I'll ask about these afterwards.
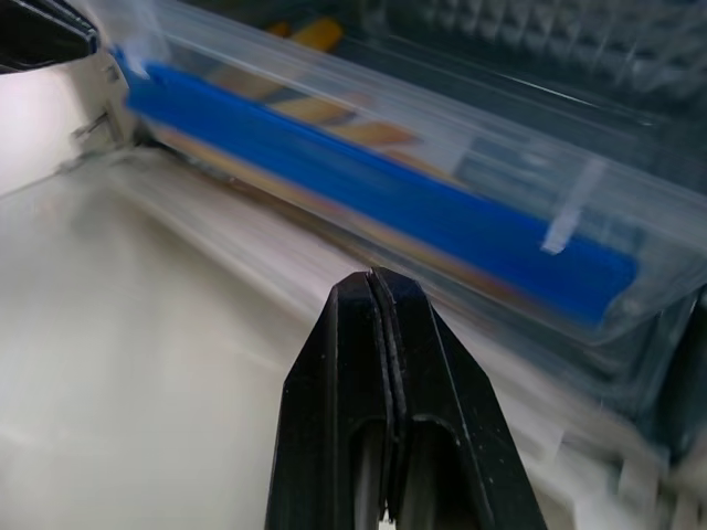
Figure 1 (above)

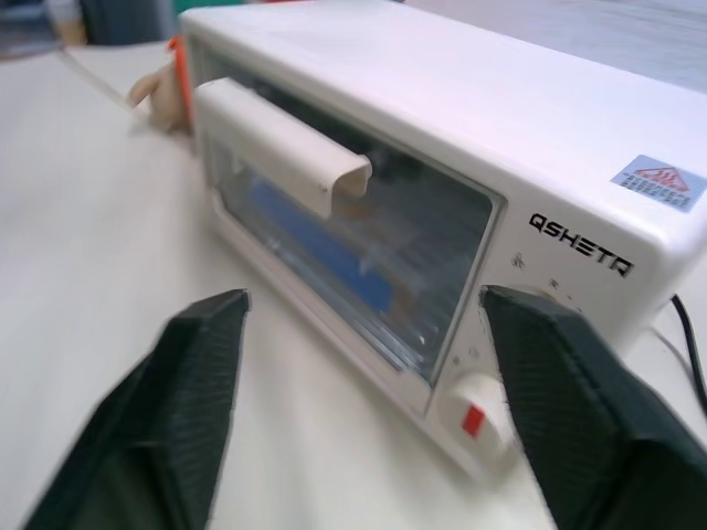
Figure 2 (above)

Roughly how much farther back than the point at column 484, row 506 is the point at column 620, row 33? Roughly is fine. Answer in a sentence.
Subtracting the depth of the point at column 484, row 506 from that of the point at column 620, row 33 gives 24 centimeters.
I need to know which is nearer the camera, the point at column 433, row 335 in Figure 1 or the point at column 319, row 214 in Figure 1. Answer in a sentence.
The point at column 433, row 335 in Figure 1 and the point at column 319, row 214 in Figure 1 differ in depth, and the closer of them is the point at column 433, row 335 in Figure 1.
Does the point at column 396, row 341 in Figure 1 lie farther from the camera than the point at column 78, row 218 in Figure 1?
no
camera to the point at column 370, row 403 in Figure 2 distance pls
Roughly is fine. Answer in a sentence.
The photo places the point at column 370, row 403 in Figure 2 at a depth of 28 centimeters.
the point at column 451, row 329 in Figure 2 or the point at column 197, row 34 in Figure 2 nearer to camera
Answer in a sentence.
Of the point at column 451, row 329 in Figure 2 and the point at column 197, row 34 in Figure 2, the one in front from the camera's view is the point at column 451, row 329 in Figure 2.
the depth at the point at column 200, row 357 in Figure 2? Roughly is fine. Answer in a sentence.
The point at column 200, row 357 in Figure 2 sits 7 centimeters from the camera.
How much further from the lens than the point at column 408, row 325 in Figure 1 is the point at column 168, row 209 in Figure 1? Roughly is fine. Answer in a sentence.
From the viewpoint, the point at column 168, row 209 in Figure 1 is farther than the point at column 408, row 325 in Figure 1 by approximately 13 centimeters.
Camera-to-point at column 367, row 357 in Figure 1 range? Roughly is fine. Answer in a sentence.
Looking through the camera, the point at column 367, row 357 in Figure 1 is about 7 centimeters away.
